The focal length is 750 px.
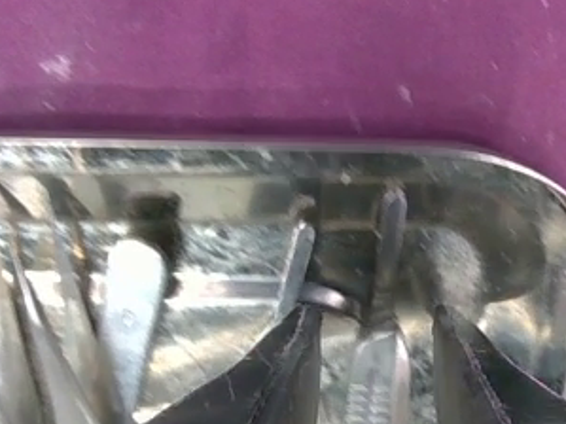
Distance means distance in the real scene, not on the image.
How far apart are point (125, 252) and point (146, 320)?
1.6 centimetres

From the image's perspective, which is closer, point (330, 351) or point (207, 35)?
point (207, 35)

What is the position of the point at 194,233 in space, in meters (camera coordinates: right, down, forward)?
(-0.016, 0.004, 0.143)

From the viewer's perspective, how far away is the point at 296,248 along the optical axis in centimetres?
14.3

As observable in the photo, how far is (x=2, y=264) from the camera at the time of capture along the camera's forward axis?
0.149 metres

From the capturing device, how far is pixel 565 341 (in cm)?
14.9

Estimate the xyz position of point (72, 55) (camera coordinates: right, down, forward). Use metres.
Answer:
(-0.034, -0.026, 0.129)

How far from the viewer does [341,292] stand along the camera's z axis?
5.87 inches

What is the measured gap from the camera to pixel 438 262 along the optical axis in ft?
0.471

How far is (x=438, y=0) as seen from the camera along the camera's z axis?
11.9cm

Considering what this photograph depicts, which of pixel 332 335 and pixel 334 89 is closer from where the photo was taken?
pixel 334 89

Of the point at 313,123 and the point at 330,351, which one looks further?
the point at 330,351

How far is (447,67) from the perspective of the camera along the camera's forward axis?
124mm

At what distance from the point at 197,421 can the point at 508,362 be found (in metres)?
0.046

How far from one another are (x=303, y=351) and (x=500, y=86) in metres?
0.056

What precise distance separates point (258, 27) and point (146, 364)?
7.5 centimetres

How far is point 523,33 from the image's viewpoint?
0.395ft

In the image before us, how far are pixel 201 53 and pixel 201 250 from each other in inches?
1.50

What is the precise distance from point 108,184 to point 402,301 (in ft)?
0.199

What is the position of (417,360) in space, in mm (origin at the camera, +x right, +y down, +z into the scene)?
(29, 32, 157)

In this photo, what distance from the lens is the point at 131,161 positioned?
0.443ft
